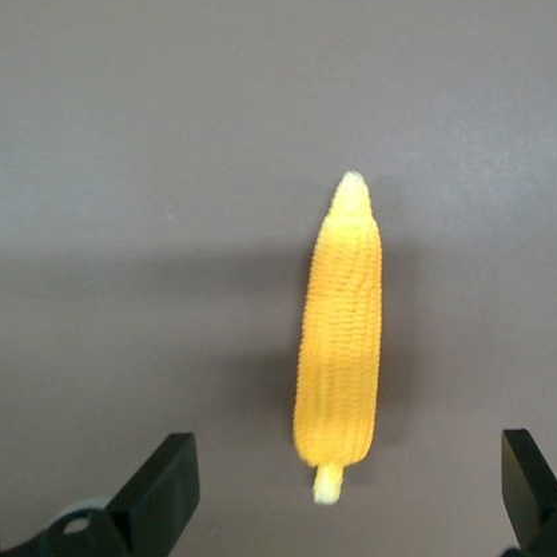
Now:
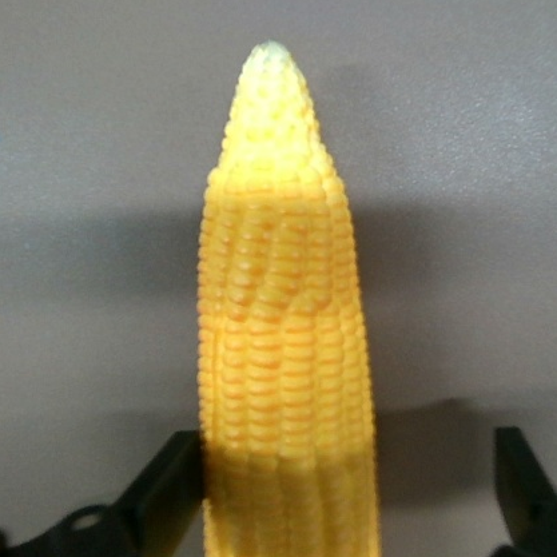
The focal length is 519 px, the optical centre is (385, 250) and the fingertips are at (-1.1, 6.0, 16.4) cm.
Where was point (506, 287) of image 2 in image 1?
[453, 289]
